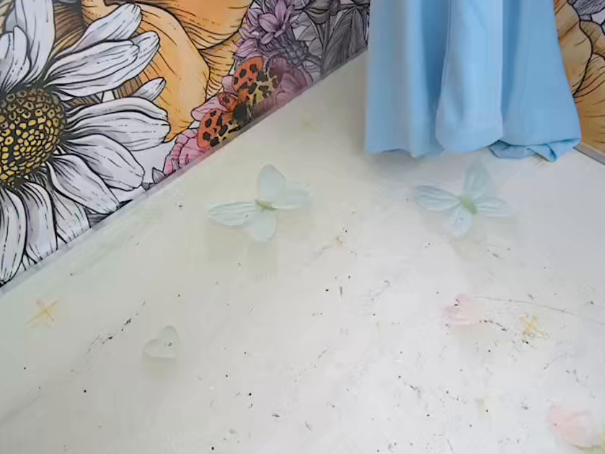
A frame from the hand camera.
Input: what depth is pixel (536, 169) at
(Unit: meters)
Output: Pixel (536, 169) sits about 0.59m away.
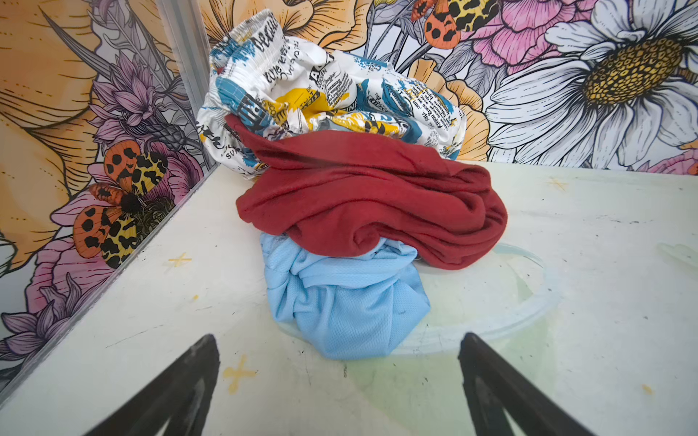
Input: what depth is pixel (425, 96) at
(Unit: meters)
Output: Pixel (425, 96) sits about 0.32m away.
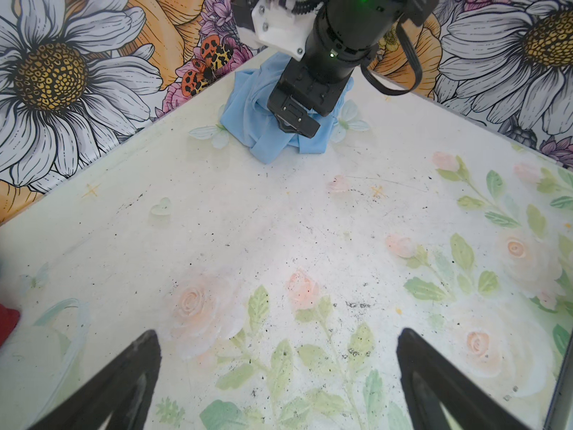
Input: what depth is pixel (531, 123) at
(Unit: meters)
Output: Pixel (531, 123) sits about 0.48m away.
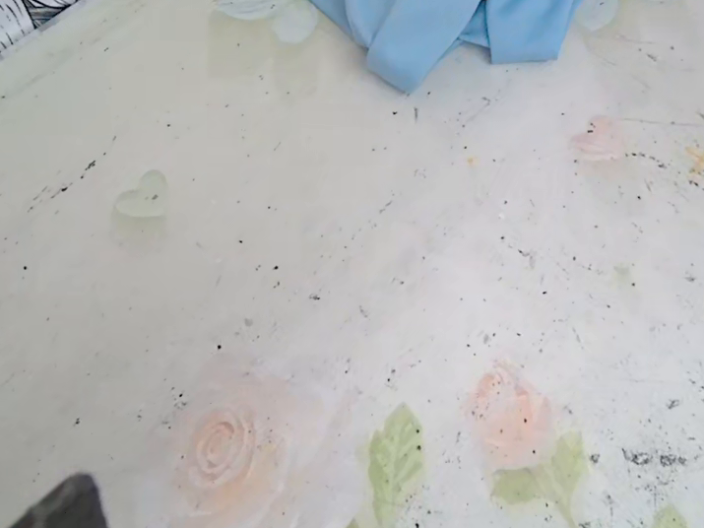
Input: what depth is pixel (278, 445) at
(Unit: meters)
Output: Pixel (278, 445) sits about 0.38m away.
